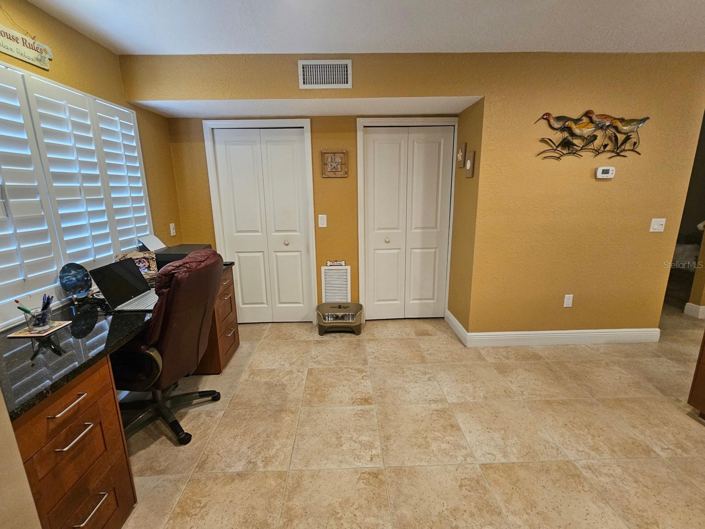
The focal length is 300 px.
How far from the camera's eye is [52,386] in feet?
3.15

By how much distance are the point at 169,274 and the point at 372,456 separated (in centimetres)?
139

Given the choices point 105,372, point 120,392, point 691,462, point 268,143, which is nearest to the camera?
point 105,372

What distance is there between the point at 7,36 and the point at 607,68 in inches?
145

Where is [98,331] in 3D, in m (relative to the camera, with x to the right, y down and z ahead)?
(-1.15, 0.30, 1.37)

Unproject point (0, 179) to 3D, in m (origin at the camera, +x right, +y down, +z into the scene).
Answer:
(-1.60, -0.38, 1.37)

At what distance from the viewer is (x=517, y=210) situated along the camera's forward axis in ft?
8.18

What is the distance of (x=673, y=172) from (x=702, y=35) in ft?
3.04

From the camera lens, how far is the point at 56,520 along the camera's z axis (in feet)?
3.22

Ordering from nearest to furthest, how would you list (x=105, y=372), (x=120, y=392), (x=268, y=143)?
(x=105, y=372), (x=120, y=392), (x=268, y=143)

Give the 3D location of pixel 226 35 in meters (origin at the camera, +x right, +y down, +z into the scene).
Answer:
(-0.82, -1.48, 1.97)

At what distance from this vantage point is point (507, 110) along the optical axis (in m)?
2.33

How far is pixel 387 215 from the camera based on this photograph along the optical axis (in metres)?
3.09

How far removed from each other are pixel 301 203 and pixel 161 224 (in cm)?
125

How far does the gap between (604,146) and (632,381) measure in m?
1.79

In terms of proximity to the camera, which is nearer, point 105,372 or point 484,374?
point 105,372

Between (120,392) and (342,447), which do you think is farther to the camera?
(120,392)

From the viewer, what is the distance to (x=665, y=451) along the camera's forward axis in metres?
1.62

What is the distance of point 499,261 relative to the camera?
2600 mm

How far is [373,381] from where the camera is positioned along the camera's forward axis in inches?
89.4

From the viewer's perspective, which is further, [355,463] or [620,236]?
[620,236]

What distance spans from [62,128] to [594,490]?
10.9 feet

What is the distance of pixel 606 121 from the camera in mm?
2340
